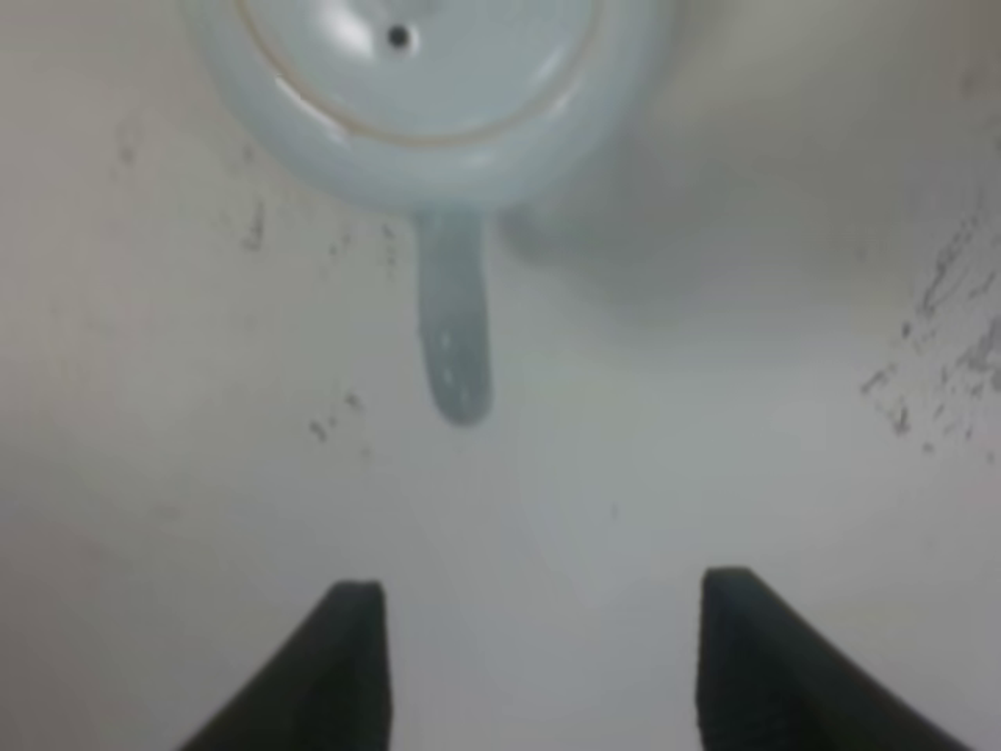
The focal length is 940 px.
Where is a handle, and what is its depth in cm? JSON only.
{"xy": [449, 235], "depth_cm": 19.8}
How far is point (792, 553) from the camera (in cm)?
22.0
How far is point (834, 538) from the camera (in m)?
0.220
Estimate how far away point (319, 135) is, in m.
0.192
